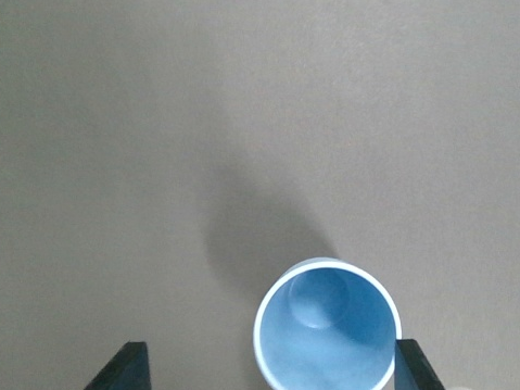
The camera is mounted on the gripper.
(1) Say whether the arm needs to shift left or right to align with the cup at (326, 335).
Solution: right
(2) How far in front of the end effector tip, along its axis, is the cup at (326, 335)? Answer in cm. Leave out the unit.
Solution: 13.5
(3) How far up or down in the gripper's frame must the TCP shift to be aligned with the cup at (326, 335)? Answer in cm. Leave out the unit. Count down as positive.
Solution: 4.0
